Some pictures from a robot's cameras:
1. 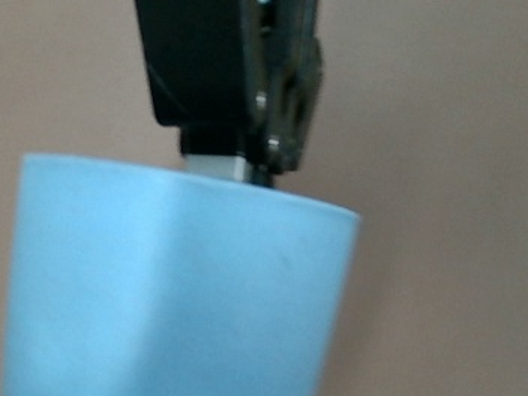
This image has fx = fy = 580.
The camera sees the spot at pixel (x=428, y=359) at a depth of 51.4 centimeters.
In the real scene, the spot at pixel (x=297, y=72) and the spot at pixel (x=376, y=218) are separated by 33.0 centimeters, point to point.
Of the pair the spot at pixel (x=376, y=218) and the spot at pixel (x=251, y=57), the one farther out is the spot at pixel (x=376, y=218).
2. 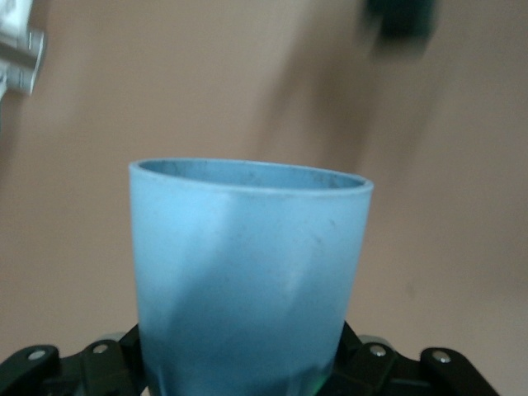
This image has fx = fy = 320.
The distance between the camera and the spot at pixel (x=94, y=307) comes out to 51.5 centimeters.
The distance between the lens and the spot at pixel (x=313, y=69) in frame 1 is 25.7 centimeters.
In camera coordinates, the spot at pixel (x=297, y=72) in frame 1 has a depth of 23.2 centimeters.
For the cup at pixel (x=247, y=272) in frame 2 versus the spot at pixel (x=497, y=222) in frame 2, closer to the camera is the cup at pixel (x=247, y=272) in frame 2.
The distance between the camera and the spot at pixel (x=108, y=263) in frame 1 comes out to 15.4 centimeters.
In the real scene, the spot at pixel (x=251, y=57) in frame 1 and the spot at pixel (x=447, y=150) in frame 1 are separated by 40.9 centimeters, point to point.
